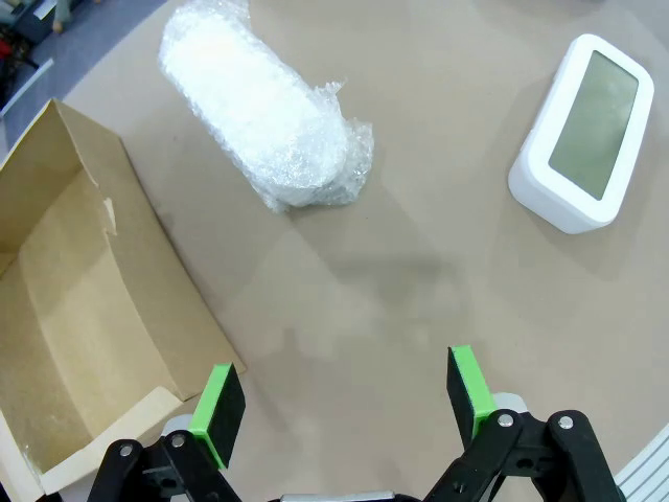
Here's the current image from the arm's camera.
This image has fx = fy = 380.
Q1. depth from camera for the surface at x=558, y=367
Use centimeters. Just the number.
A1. 22.1

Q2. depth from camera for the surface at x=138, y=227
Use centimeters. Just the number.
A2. 23.4

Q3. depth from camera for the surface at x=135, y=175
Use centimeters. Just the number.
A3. 28.7

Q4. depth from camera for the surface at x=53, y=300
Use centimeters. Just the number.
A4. 28.8

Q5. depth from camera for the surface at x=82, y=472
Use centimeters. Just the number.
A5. 17.5

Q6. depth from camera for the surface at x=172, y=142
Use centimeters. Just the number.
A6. 28.4

